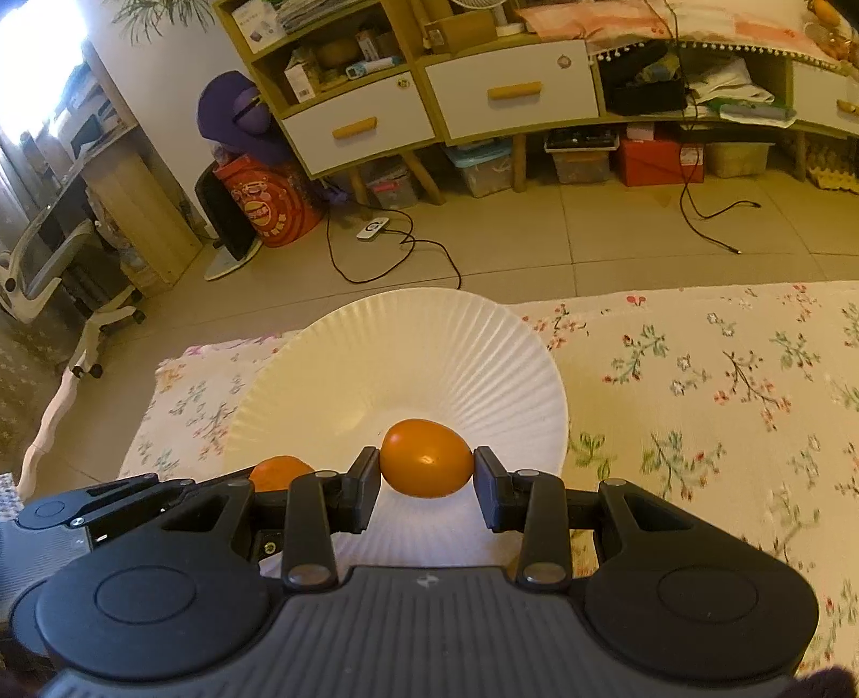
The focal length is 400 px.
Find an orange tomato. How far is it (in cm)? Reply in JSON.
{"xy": [424, 459], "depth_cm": 13.5}
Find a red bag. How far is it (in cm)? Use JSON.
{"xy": [275, 197], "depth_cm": 111.2}
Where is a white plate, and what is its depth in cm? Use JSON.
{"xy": [449, 357], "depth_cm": 25.1}
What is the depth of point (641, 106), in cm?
66.0
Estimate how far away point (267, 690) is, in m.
0.032
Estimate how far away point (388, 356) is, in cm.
27.0
